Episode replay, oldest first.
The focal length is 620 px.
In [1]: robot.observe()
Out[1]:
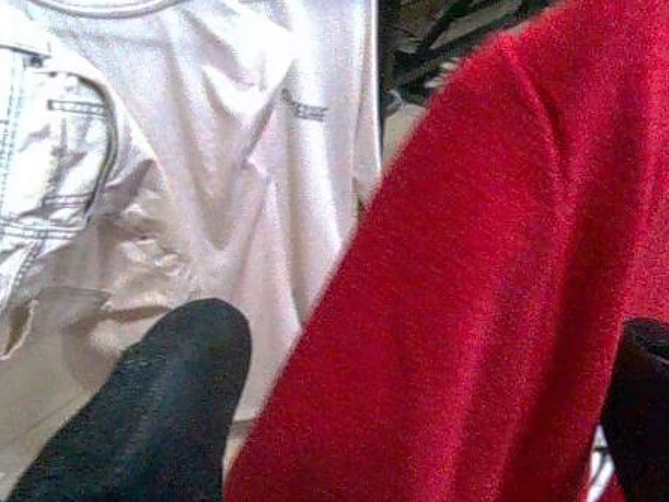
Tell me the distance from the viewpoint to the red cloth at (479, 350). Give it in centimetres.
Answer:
7.5
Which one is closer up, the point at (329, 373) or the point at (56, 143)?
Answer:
point at (329, 373)
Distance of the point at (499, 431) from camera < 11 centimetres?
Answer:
Yep
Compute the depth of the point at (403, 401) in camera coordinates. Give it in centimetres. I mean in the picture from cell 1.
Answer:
7.4
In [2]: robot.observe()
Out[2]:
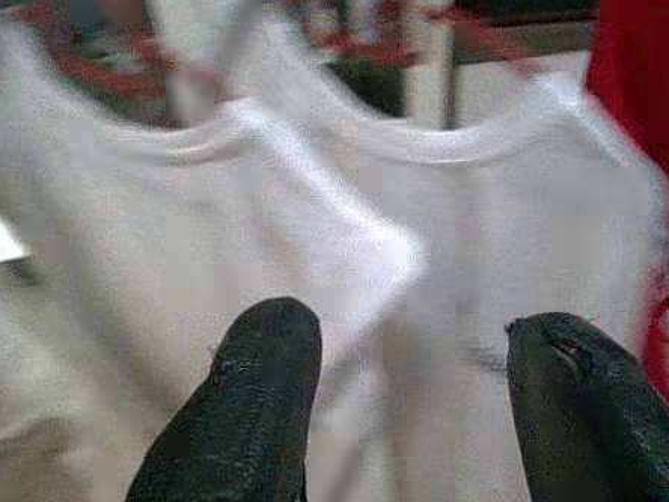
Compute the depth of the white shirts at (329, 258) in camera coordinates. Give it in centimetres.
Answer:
28.5
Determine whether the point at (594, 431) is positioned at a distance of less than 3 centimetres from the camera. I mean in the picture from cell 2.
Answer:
Nope
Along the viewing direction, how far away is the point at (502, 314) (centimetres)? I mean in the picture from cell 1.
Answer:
7.5
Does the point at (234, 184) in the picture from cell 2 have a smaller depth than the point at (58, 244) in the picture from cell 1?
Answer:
Yep
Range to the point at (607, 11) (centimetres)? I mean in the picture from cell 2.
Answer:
31.3
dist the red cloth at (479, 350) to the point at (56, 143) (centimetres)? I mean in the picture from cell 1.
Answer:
44.6
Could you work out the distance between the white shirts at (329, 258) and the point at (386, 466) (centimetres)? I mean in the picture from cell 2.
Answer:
18.1
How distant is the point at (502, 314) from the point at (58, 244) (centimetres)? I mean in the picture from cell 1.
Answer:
47.7
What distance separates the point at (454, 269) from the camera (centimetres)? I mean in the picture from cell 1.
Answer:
7.3
